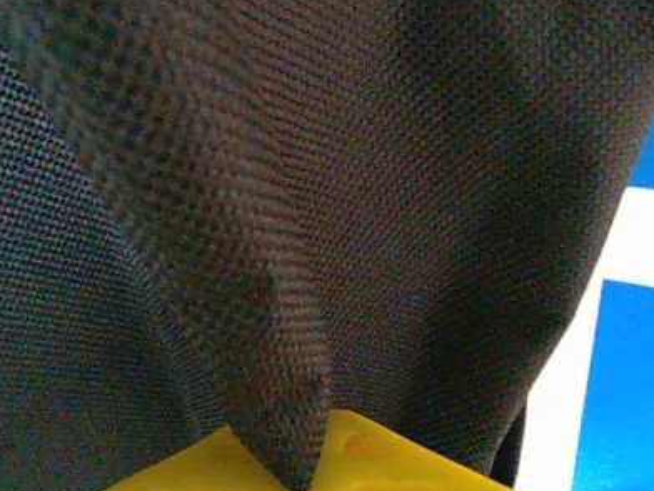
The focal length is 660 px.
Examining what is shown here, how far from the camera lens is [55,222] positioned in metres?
0.094

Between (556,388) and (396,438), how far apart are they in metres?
0.764

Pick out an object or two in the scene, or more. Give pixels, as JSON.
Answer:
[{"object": "big black soft cloth backpack", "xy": [311, 141]}]

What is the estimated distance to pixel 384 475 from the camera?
75 millimetres

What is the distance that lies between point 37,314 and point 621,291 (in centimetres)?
78.0

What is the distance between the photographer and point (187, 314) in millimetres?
69

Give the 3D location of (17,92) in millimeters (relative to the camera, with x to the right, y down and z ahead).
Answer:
(-40, -20, 81)

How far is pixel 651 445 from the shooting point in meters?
0.748

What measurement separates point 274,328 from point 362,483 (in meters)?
0.019

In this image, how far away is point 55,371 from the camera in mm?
107

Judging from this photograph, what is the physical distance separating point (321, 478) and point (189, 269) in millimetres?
27

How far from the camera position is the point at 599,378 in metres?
0.775

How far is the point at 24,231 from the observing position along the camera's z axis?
0.305 ft

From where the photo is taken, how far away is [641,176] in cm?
78.5

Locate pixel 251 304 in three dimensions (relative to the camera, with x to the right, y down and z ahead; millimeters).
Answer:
(-8, 6, 69)
